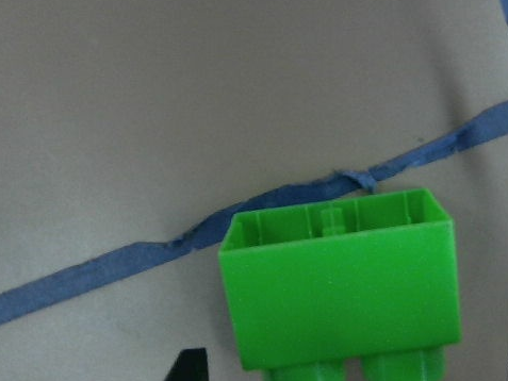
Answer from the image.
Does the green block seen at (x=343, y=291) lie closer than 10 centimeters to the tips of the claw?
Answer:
yes
